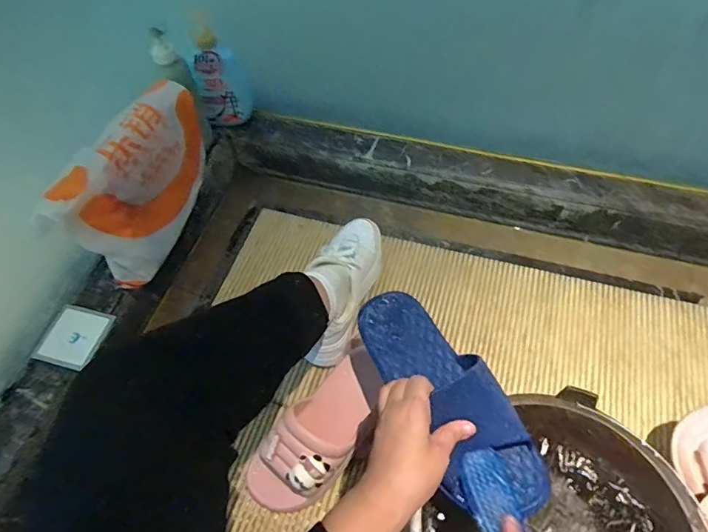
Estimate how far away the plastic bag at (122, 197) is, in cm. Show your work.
Edges: (193, 97), (70, 238)
Real span across the line of sight ≈ 27.7 cm
Span in pixels = √((193 − 70)² + (238 − 97)²) = 187 px
Focal length ≈ 480 px
Distance = focal length × real span ÷ span in pixels = 480 × 27.7 ÷ 187 = 71.1 cm
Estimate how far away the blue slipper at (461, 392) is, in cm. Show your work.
Edges: (394, 291), (523, 530)
Real span across the line of sight ≈ 29.2 cm
Span in pixels = √((523 − 394)² + (530 − 291)²) = 272 px
Distance = focal length × real span ÷ span in pixels = 480 × 29.2 ÷ 272 = 51.5 cm
